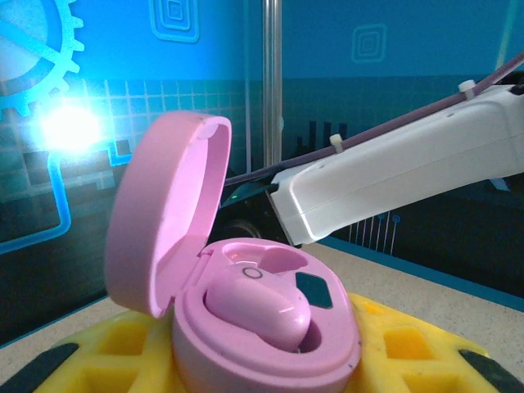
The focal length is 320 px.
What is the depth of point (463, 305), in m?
0.578
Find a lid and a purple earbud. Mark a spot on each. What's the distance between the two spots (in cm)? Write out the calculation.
Lid: at (169, 190), depth ≈ 5.2 cm
Purple earbud: at (250, 298), depth ≈ 6.0 cm
Difference in the image plane ≈ 2.4 cm
Depth difference = 6.0 - 5.2 = 0.8 cm
Total distance = √(difference in the image plane² + depth difference²) = √(2.4² + 0.8²) = 2.5 cm
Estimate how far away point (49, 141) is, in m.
0.518
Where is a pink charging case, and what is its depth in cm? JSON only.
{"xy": [184, 137], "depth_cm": 5.6}
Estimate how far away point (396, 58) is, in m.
0.655
